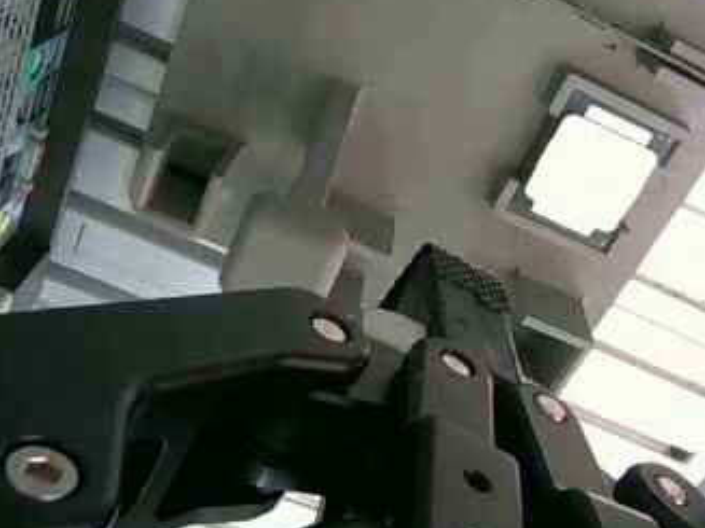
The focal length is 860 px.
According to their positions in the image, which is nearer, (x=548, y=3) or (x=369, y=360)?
(x=369, y=360)

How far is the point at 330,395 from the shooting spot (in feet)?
0.369

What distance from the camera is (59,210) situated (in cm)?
37.5

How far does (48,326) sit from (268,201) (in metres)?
0.144

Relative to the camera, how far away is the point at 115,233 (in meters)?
0.398

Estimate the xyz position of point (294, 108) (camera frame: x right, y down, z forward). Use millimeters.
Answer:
(-23, -63, 358)

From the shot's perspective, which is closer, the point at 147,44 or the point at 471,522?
the point at 471,522

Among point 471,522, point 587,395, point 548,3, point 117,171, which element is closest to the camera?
point 471,522

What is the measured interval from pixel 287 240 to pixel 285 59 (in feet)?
0.464

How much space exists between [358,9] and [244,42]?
0.047 m

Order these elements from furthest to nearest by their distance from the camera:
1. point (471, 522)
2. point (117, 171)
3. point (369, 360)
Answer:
point (117, 171) → point (369, 360) → point (471, 522)

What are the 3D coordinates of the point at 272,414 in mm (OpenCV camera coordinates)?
(-10, 20, 109)

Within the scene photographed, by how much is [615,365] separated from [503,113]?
140 millimetres

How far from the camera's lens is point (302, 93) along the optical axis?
355 mm

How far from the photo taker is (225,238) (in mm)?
388

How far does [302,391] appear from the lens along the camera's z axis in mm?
110

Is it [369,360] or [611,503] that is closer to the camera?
[611,503]

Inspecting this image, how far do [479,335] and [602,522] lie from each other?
0.055 m

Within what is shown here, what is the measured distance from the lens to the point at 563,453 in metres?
0.117

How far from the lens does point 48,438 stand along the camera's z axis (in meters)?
0.077

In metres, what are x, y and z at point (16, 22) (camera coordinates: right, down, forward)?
(-0.107, -0.076, 0.284)

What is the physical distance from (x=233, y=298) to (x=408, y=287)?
0.063m

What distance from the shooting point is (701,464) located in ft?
1.408
